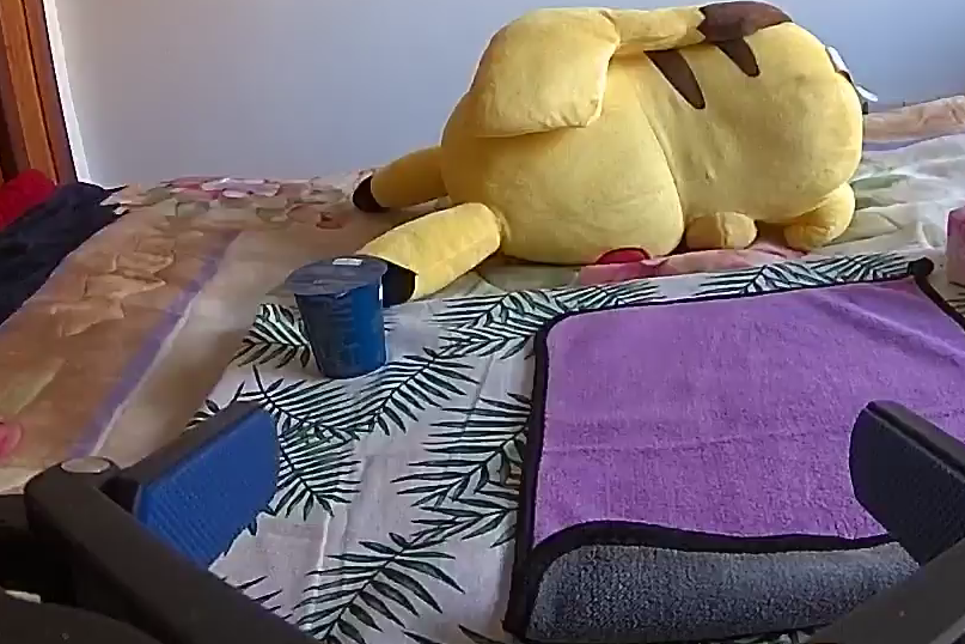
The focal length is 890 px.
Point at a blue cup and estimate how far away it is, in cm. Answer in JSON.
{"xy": [339, 295], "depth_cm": 55.9}
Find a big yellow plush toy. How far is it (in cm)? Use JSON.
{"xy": [598, 133], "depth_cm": 76.1}
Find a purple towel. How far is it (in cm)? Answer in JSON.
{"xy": [691, 424], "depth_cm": 48.4}
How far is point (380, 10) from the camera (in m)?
1.780
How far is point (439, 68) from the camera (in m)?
1.819
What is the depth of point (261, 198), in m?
1.003
